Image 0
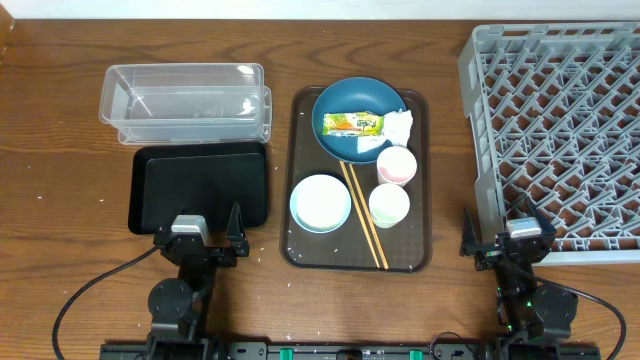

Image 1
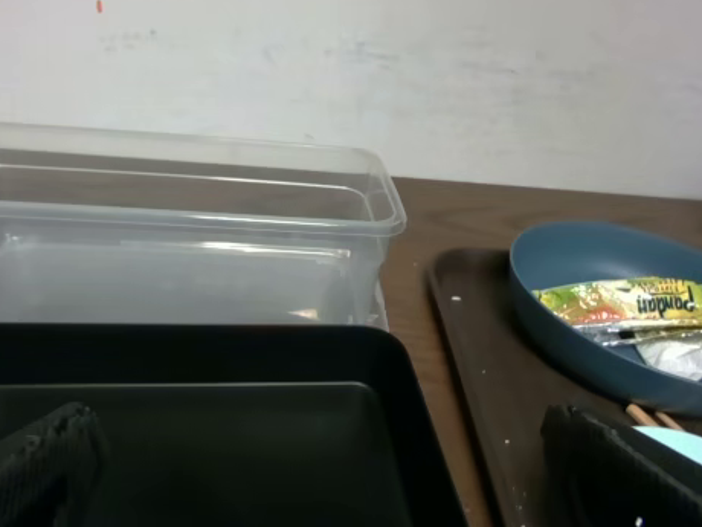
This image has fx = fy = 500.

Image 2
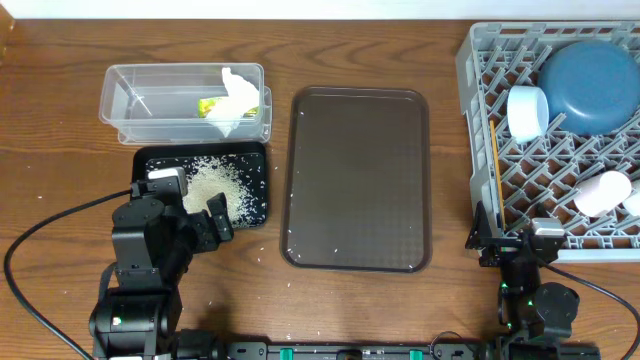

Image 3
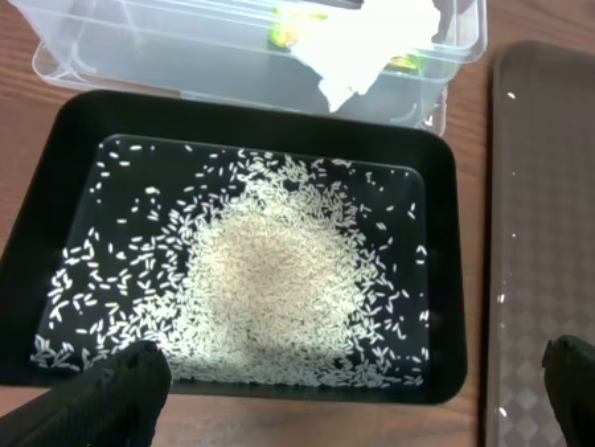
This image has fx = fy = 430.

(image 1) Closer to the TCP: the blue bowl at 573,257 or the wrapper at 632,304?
Should be the wrapper.
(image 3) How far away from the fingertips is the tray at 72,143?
It measures 27.9 centimeters.
